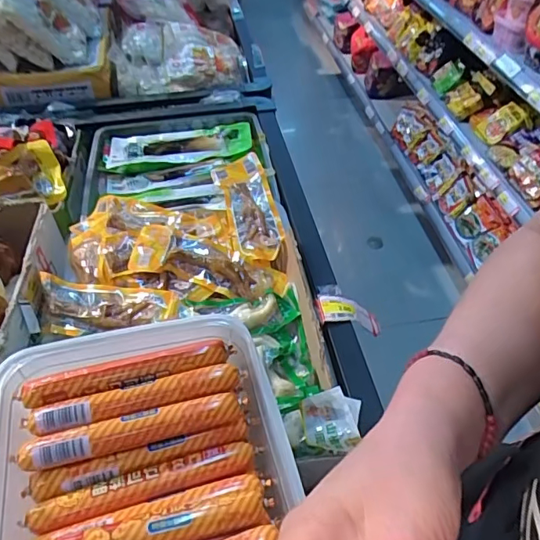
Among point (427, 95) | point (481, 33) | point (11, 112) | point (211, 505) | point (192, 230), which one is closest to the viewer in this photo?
point (211, 505)

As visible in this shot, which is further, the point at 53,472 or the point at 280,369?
the point at 280,369

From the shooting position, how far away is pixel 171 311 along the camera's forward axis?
587 mm

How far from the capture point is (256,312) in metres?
0.600

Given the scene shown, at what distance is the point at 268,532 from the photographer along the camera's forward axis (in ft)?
1.157

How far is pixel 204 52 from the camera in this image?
1.044 meters

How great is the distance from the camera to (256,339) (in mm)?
580

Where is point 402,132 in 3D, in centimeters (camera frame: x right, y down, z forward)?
(54.8, -56.7, 205.0)

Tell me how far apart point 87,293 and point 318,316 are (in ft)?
0.915

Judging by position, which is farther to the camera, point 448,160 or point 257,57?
point 448,160

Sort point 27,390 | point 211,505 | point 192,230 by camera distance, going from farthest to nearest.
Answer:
point 192,230 → point 27,390 → point 211,505

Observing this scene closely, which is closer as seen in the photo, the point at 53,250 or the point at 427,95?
the point at 53,250

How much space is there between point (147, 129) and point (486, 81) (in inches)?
51.30

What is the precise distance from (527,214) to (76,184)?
3.877ft

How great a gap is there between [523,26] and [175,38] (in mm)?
934

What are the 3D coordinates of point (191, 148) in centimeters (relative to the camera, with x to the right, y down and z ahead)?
(-13.7, -21.2, 86.3)

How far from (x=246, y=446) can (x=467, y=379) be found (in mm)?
205

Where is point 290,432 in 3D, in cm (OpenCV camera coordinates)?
(2.0, 15.4, 47.2)

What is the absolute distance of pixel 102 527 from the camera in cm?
33.9

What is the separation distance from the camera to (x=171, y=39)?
1089mm

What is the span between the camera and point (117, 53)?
1.037 m

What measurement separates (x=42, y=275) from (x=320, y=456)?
0.385m

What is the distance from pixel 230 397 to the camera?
0.406m
